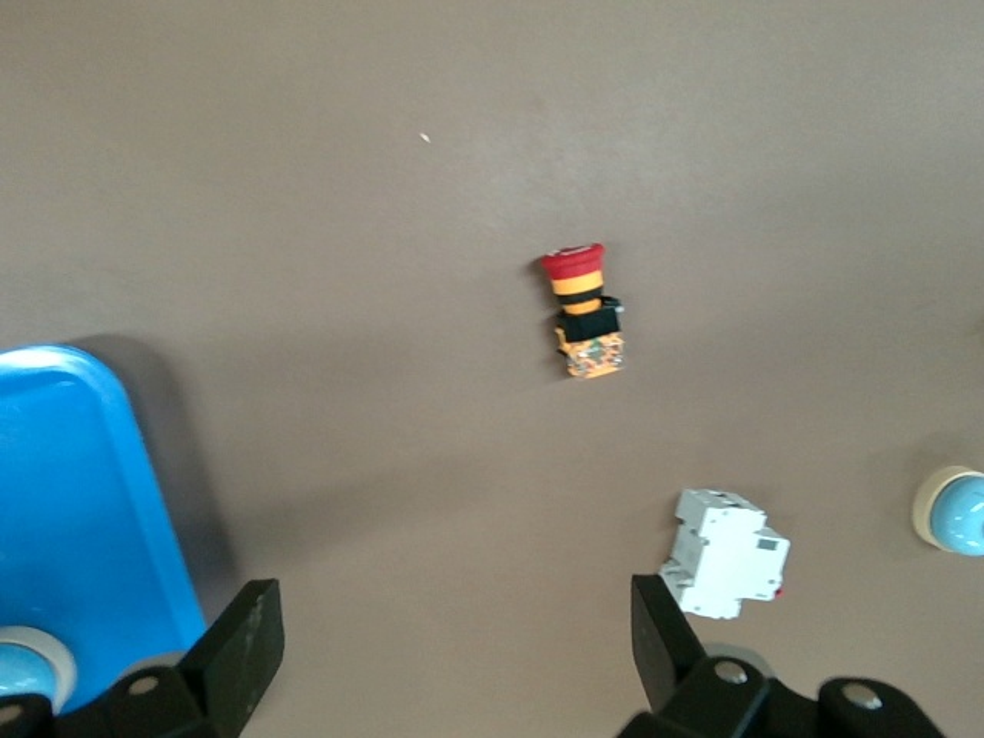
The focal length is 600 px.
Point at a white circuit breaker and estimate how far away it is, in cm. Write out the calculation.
Position in the image: (728, 551)
Opposite edges: (712, 618), (739, 497)
Size in pixels = sqrt((739 - 712)**2 + (618 - 497)**2) = 124 px
Physical size ~ 8.3 cm
Distance = focal length * physical size / size in pixels = 600 * 8.3 / 124 = 40.2 cm
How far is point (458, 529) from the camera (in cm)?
39.2
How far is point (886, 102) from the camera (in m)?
0.390
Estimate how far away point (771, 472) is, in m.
0.424
